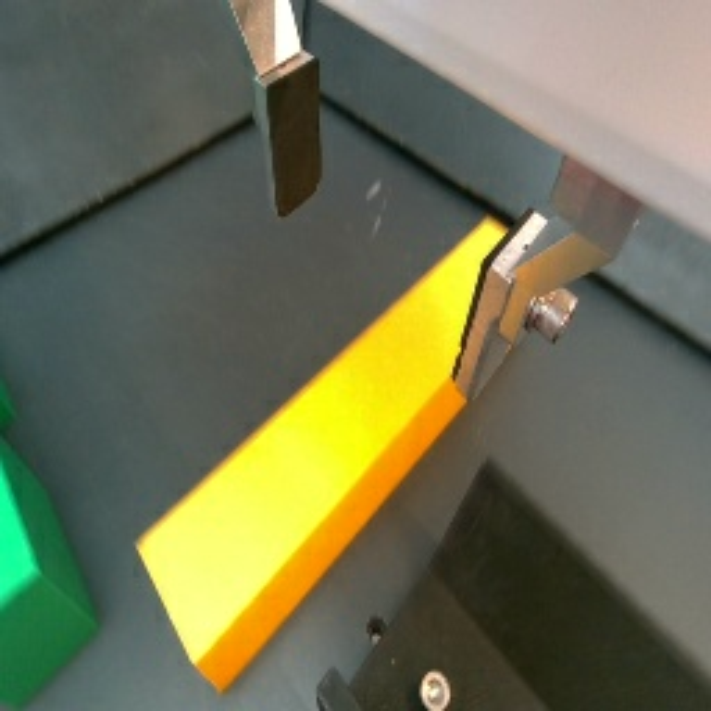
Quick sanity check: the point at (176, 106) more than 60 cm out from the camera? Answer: No
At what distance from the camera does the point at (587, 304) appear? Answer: 25.5 cm
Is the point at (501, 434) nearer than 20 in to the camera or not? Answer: Yes
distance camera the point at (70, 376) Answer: 22.6 cm
